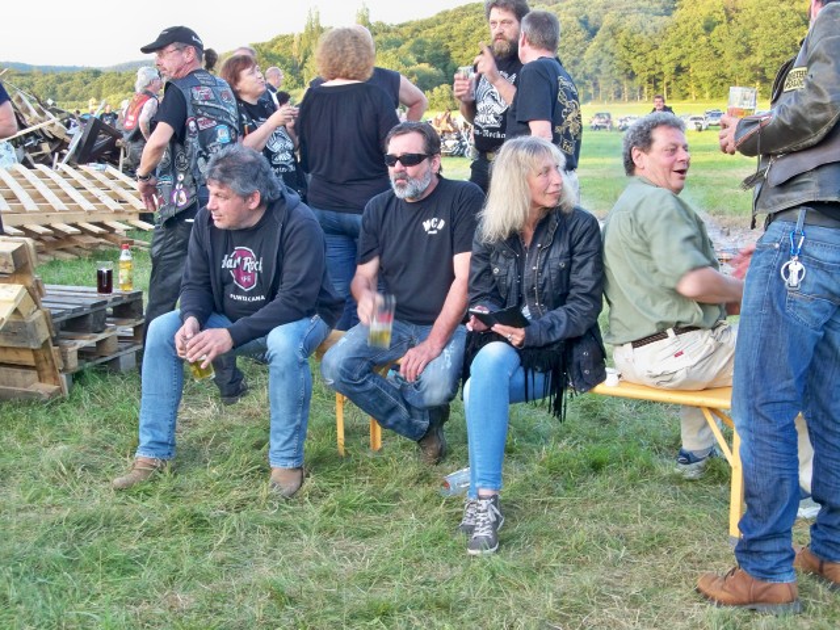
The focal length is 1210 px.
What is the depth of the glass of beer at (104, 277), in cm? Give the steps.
Edge pixels: (104, 261), (104, 294)
Physical span across the line of sight ≈ 16.4 cm
Span in the image = 294 − 261 = 33 px
Distance from the camera = focal length × physical span / span in the image = 1210 × 16.4 / 33 = 601.3 cm
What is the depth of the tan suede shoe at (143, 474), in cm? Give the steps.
Edge pixels: (112, 488), (166, 460)
Physical span across the line of sight ≈ 22.8 cm
Span in the image = √((166 − 112)² + (488 − 460)²) = 61 px
Distance from the camera = focal length × physical span / span in the image = 1210 × 22.8 / 61 = 452.3 cm
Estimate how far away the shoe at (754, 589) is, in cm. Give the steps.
Edge pixels: (697, 581), (799, 596)
Physical span across the line of sight ≈ 29.1 cm
Span in the image = √((799 − 697)² + (596 − 581)²) = 103 px
Distance from the camera = focal length × physical span / span in the image = 1210 × 29.1 / 103 = 341.9 cm
